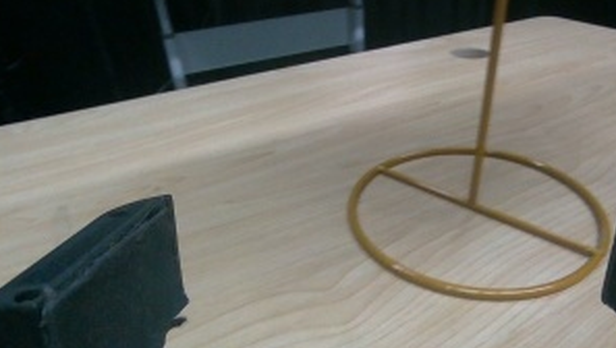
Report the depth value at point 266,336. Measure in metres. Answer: Point 266,336 sits about 0.211 metres away.
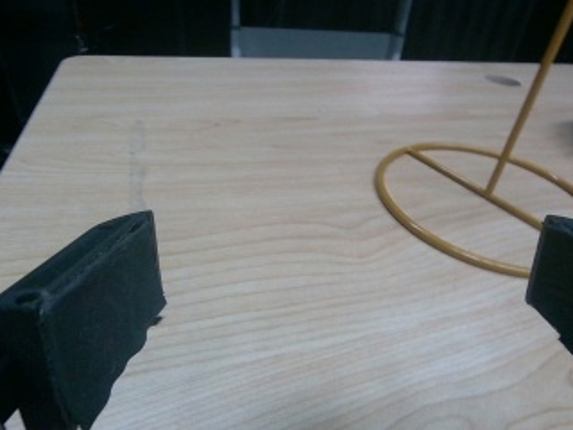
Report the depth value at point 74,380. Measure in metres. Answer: Point 74,380 sits about 0.062 metres away.
